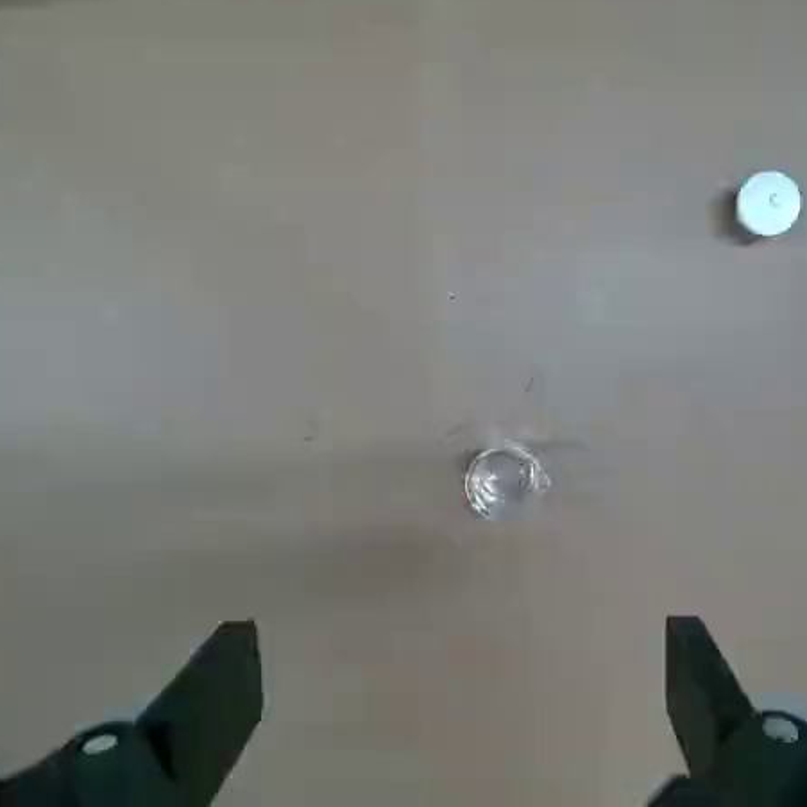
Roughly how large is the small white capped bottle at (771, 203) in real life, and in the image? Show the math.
Actual size ≈ 5.4 cm
Edge pixels: (734, 203), (802, 203)
Apparent size = 802 − 734 = 68 px
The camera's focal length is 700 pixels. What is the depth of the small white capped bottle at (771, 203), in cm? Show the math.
Depth = focal length × actual size / apparent size = 700 × 5.4 / 68 = 55.6 cm
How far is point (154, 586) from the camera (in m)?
0.609
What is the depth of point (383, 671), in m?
0.610
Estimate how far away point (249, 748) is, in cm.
61.2
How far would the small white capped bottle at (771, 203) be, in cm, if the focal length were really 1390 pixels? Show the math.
Depth = focal length × actual size / apparent size = 1390 × 5.4 / 68 = 110.4 cm
